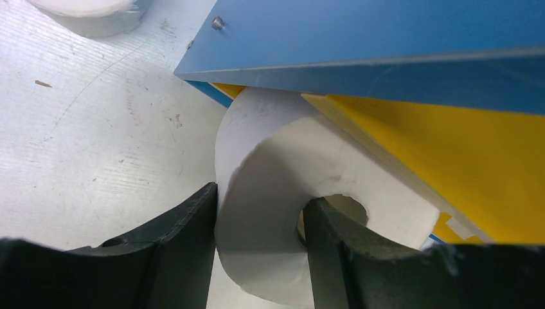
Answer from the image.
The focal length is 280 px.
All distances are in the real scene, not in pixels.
The spot at (x=87, y=56) and the spot at (x=72, y=49) sit about 1.3 cm from each other.
The spot at (x=286, y=128) and the spot at (x=504, y=148) sit about 8.8 cm from each other.
The spot at (x=453, y=211) and the spot at (x=111, y=175) sit about 31.8 cm from each other.
Measured from the camera, the spot at (x=87, y=56) is 27.1 cm away.
The range from the camera to the spot at (x=511, y=246) is 3.3 cm.
